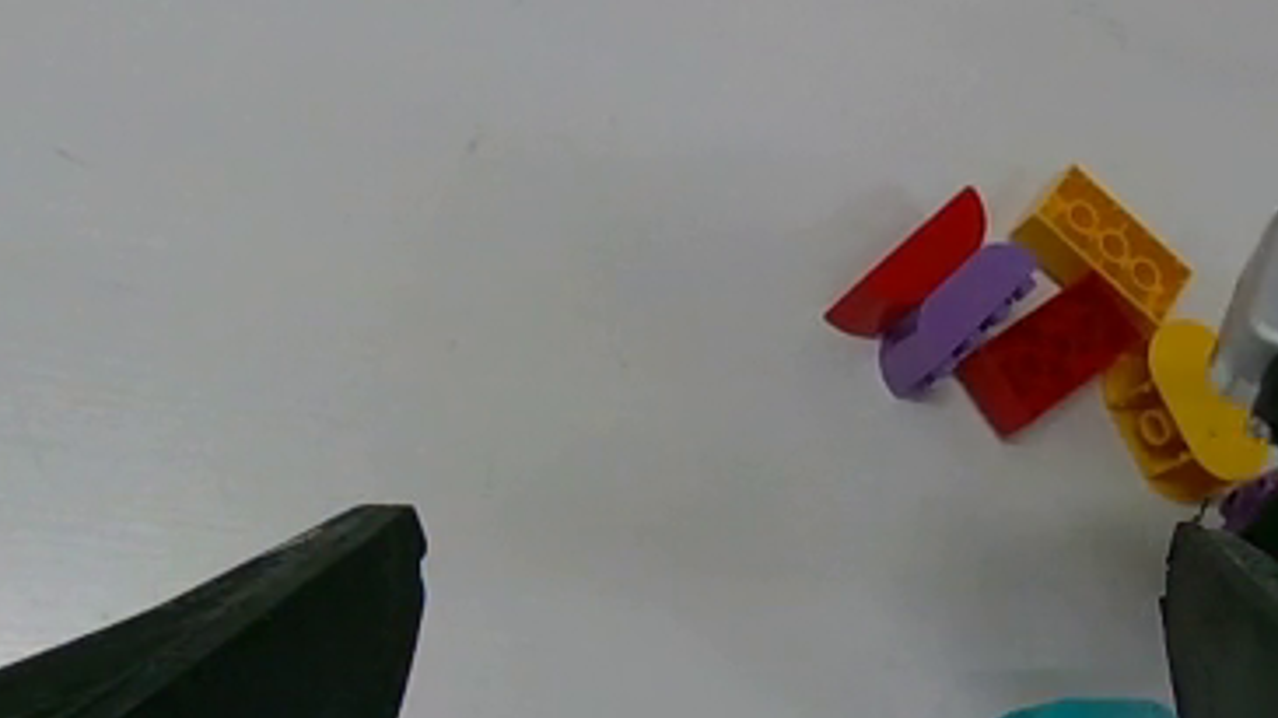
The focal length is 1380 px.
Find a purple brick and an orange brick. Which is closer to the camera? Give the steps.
Purple brick: pixel (964, 316), depth: about 46.2 cm
Orange brick: pixel (1104, 243), depth: about 51.4 cm
Comparison: 46.2 < 51.4
Answer: purple brick
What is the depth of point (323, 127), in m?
0.427
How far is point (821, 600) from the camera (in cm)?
44.3
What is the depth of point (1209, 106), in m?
0.587
